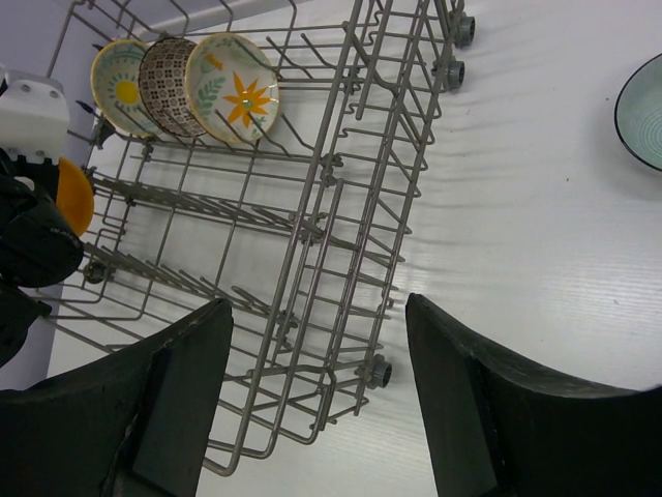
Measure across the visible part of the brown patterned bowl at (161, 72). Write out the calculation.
Actual size ~ 10.8 cm
Edge pixels: (163, 39), (175, 134)
Apparent size = sqrt((175 - 163)**2 + (134 - 39)**2) = 96 px
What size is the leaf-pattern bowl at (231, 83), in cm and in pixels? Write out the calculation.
Actual size ~ 11.9 cm
Edge pixels: (232, 33), (232, 142)
Apparent size = 142 - 33 = 109 px
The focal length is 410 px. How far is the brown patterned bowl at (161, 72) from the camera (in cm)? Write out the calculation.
Depth = focal length * actual size / apparent size = 410 * 10.8 / 96 = 46.1 cm
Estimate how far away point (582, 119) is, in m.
0.395
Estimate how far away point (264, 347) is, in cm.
22.1
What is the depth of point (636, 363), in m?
0.346
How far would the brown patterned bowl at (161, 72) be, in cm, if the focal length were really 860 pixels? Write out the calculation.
Depth = focal length * actual size / apparent size = 860 * 10.8 / 96 = 96.8 cm
